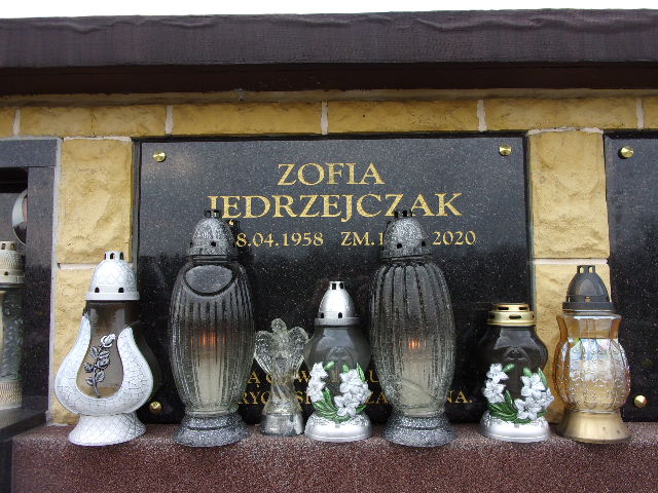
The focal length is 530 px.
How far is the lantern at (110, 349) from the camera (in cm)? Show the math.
Edge pixels: (107, 251), (107, 445)
Real size: about 29.2 cm
Size in the image = 445 - 251 = 194 px
Distance from the camera = focal length * real size / size in the image = 530 * 29.2 / 194 = 79.8 cm
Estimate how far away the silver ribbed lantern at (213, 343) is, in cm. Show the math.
Edge pixels: (211, 209), (211, 446)
Real size: about 36.2 cm
Size in the image = 446 - 209 = 237 px
Distance from the camera = focal length * real size / size in the image = 530 * 36.2 / 237 = 81.0 cm
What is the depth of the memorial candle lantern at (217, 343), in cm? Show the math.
Edge pixels: (211, 210), (211, 446)
Real size: about 36.1 cm
Size in the image = 446 - 210 = 236 px
Distance from the camera = focal length * real size / size in the image = 530 * 36.1 / 236 = 81.1 cm
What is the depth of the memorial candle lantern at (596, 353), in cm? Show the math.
Edge pixels: (591, 265), (591, 443)
Real size: about 26.4 cm
Size in the image = 443 - 265 = 178 px
Distance from the camera = focal length * real size / size in the image = 530 * 26.4 / 178 = 78.6 cm
